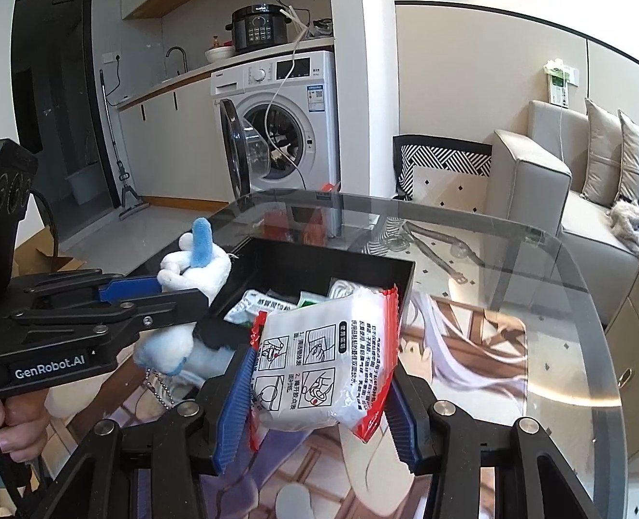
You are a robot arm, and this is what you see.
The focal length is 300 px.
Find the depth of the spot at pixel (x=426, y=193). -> Somewhere near 159.3 cm.
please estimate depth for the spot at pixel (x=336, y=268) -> 28.7 cm or so.
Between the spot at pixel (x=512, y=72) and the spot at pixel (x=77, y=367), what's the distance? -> 171.9 cm or so.
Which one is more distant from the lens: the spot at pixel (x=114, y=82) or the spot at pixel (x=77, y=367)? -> The more distant is the spot at pixel (x=114, y=82).
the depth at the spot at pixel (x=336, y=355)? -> It's 9.6 cm away.
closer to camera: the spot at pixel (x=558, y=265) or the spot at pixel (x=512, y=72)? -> The spot at pixel (x=558, y=265) is nearer.
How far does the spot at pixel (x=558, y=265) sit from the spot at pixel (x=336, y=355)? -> About 46.7 cm.
